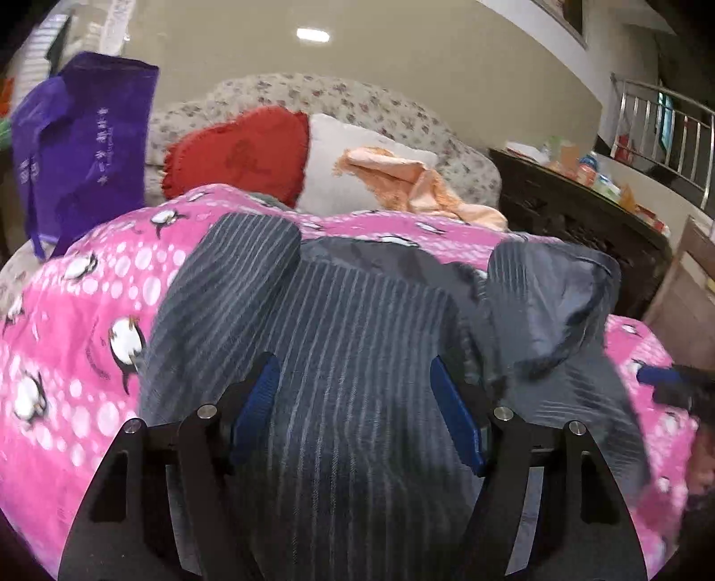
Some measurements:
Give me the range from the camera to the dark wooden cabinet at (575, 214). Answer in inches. 29 in
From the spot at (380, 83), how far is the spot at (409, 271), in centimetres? 107 cm
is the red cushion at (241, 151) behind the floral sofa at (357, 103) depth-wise nope
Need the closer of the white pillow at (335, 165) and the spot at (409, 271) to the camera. the spot at (409, 271)
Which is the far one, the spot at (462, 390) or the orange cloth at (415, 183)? the orange cloth at (415, 183)
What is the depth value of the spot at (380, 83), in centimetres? 89 cm
